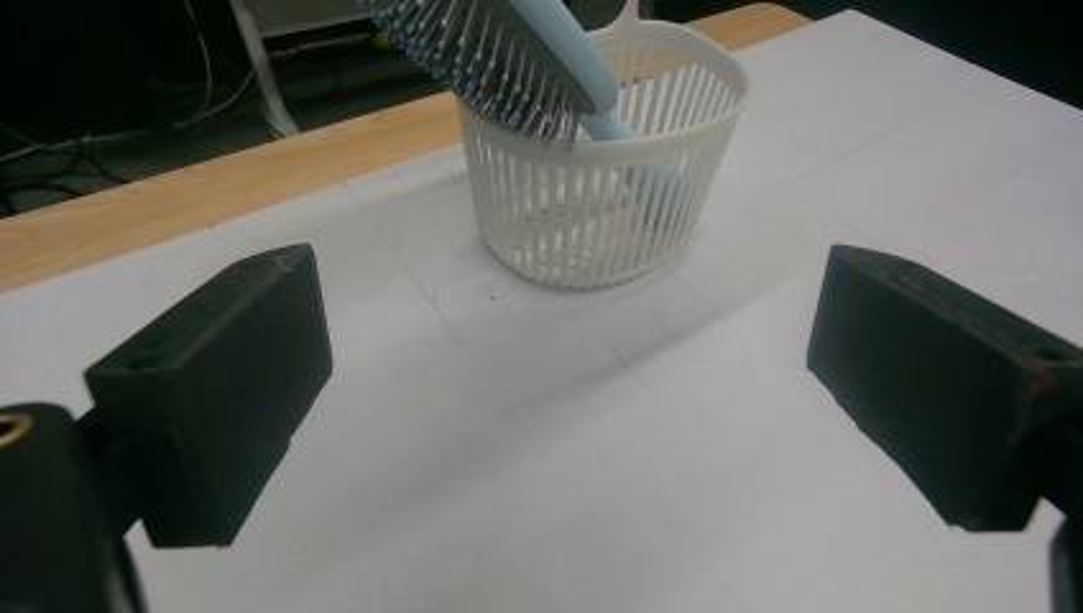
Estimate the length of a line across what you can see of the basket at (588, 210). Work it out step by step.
True size ≈ 14.9 cm
Edge pixels: (481, 231), (744, 74)
Size in the image = √((744 - 481)² + (231 - 74)²) = 306 px
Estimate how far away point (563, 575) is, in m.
0.201
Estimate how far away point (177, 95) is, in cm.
159.9
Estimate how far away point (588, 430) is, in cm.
24.0
